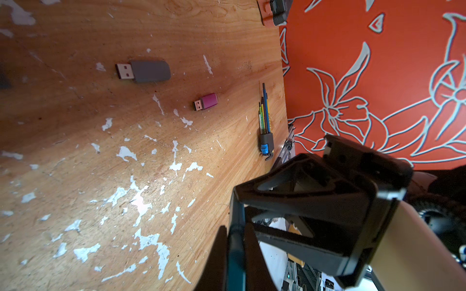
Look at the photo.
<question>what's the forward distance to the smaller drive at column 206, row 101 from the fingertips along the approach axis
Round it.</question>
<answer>~17 cm</answer>
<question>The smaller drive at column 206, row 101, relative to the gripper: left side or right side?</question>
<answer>left</answer>
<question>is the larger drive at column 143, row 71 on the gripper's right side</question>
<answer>no</answer>
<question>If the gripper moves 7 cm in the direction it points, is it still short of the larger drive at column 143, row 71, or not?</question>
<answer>yes</answer>
